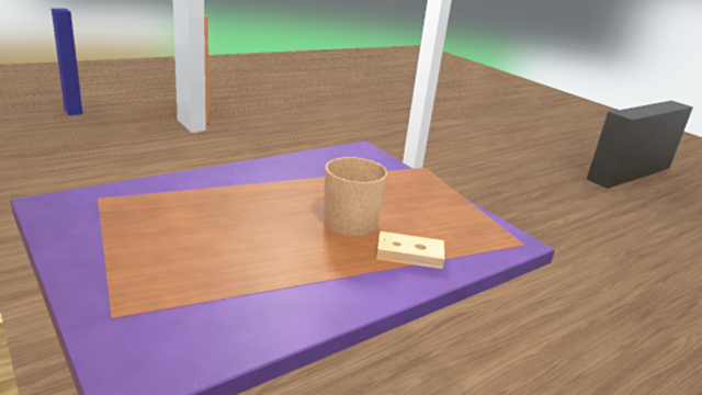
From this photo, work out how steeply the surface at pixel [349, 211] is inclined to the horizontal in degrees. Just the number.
87

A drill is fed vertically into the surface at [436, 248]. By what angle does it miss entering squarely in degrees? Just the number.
0

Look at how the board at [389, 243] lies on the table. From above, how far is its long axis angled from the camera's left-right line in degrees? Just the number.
7

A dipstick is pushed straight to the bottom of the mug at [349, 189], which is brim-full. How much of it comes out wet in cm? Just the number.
9.3

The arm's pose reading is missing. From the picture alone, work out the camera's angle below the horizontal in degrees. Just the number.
26

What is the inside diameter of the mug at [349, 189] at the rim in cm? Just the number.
9.3

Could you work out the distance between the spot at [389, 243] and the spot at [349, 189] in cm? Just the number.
10.1

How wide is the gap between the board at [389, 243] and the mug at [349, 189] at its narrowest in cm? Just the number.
2.3

